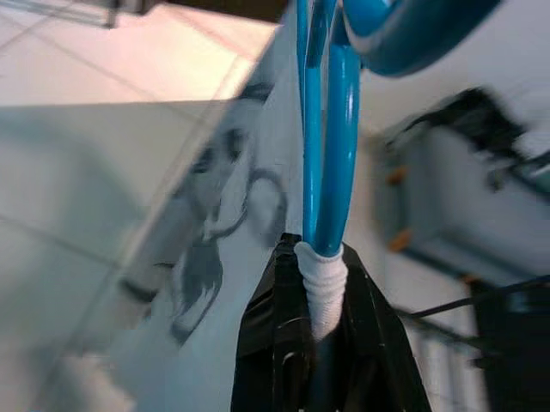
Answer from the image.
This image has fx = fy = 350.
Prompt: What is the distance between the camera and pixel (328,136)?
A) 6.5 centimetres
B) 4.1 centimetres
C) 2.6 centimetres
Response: A)

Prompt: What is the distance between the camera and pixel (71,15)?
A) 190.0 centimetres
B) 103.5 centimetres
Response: B)

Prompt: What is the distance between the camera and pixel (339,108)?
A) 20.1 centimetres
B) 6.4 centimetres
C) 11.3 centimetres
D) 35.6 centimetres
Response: B)

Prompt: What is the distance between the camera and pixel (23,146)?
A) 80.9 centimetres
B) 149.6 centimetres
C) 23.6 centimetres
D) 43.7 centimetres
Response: A)

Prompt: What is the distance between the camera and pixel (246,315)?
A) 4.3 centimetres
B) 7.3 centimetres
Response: B)

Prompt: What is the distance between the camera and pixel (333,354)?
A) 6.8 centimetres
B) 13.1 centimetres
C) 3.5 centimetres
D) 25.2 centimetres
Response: A)

